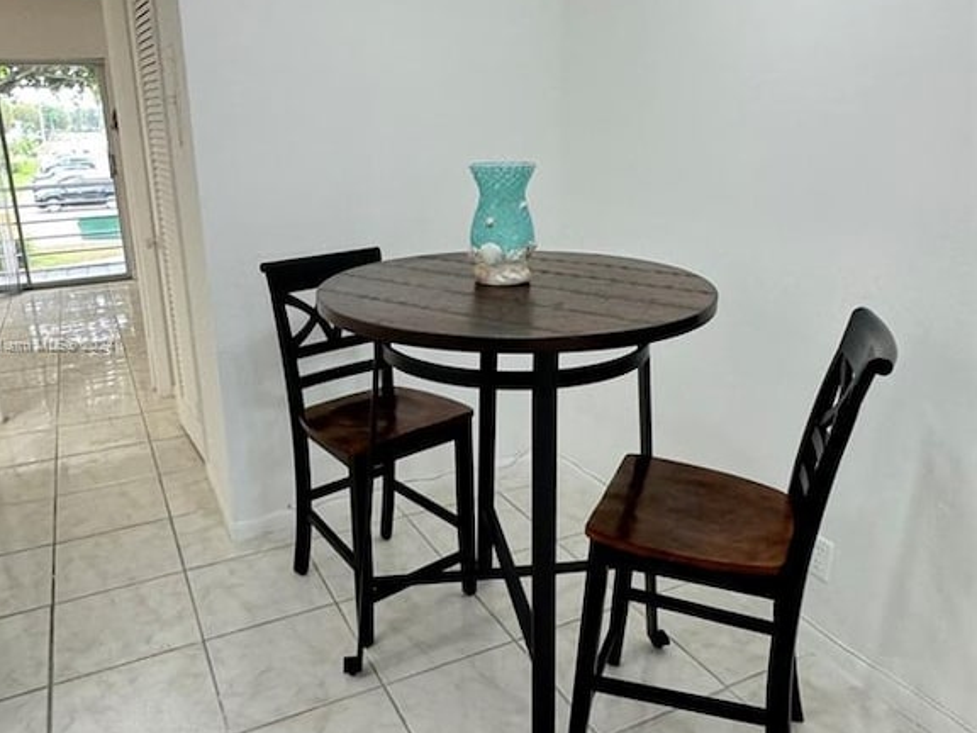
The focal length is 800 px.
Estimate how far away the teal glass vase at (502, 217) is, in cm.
184.5
